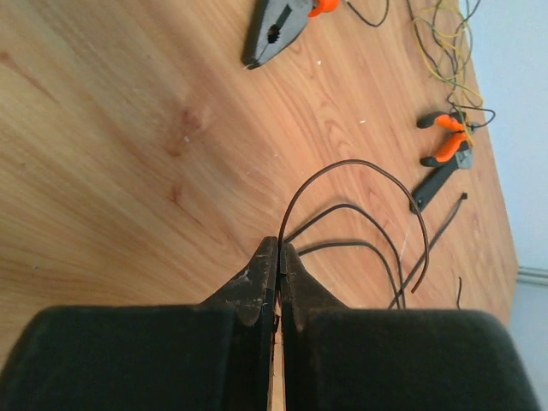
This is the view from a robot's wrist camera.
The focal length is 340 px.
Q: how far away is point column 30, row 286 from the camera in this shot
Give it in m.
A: 0.117
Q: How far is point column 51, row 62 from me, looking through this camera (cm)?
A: 11.9
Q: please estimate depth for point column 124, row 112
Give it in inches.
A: 5.4
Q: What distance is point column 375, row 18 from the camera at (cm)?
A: 28.0
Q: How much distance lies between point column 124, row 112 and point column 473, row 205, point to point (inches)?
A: 20.1
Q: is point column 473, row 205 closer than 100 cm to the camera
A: yep
